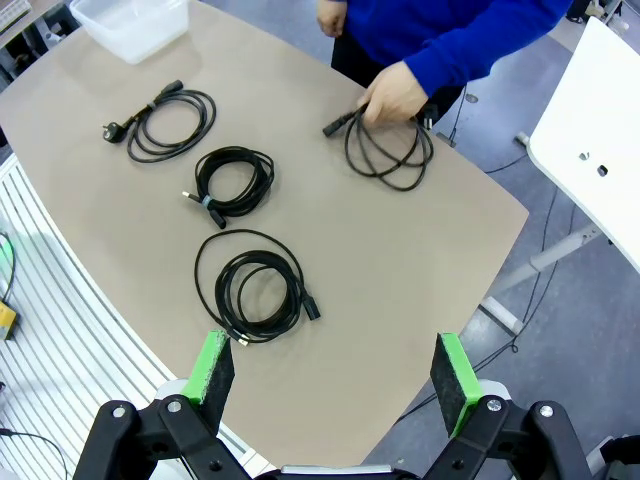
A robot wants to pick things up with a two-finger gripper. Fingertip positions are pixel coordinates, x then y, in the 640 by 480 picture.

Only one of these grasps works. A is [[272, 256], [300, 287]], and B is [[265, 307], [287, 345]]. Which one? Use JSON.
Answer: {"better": "B", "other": "too_narrow"}

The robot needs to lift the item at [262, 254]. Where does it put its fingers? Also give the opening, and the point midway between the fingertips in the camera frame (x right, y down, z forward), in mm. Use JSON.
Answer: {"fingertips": [[258, 274], [315, 278]], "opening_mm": 83, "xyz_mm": [-50, 42, 522]}

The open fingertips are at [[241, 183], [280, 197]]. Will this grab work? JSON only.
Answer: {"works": true}

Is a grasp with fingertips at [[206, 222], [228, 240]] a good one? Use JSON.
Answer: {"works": false, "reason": "slips"}

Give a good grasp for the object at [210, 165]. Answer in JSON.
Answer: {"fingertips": [[248, 176], [280, 166]]}

